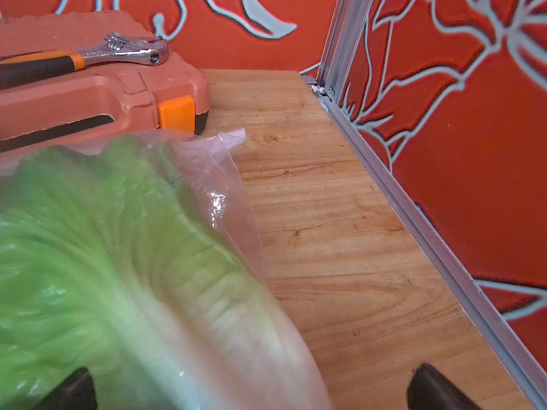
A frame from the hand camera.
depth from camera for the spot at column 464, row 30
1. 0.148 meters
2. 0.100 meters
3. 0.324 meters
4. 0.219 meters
3.
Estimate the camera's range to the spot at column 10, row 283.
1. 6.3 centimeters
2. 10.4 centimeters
2.
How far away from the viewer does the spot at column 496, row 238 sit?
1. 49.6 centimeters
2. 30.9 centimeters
2.
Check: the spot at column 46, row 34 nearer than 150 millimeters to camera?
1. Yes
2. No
2.
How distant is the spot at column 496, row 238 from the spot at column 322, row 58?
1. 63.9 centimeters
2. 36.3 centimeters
2.
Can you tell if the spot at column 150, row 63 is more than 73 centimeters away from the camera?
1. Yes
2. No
2.
